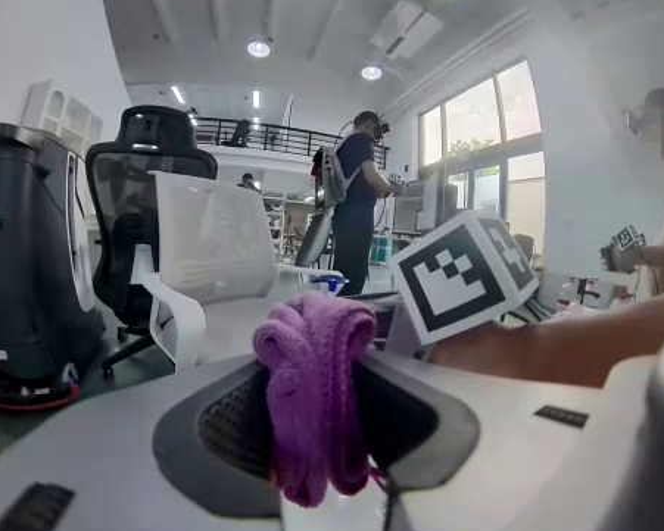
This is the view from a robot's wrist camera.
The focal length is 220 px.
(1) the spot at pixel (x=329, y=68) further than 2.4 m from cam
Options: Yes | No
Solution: Yes
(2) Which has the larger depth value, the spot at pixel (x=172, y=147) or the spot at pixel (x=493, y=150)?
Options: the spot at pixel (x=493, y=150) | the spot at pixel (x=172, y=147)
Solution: the spot at pixel (x=493, y=150)
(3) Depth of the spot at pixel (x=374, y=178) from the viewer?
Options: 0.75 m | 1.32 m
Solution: 1.32 m
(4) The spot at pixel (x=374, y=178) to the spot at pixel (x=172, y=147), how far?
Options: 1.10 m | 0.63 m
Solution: 1.10 m
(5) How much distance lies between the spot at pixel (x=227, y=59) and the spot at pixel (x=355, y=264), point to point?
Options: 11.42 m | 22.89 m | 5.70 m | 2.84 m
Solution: 5.70 m
